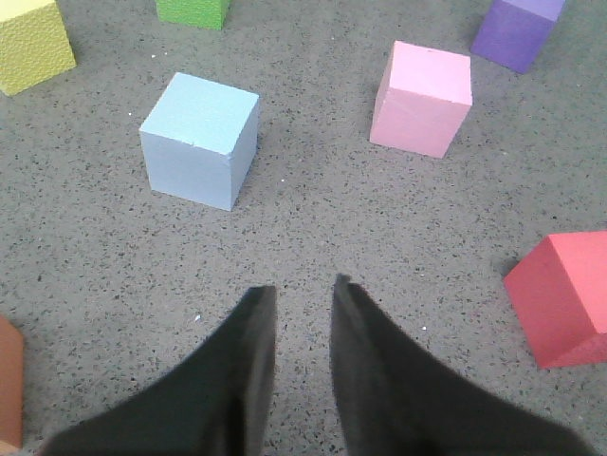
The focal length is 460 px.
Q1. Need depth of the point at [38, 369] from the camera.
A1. 10.0 inches

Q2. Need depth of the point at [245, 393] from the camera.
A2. 3.2 inches

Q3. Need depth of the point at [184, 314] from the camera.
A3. 11.1 inches

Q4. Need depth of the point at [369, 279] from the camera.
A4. 12.3 inches

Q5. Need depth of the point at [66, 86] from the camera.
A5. 15.1 inches

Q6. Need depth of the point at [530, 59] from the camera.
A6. 18.0 inches

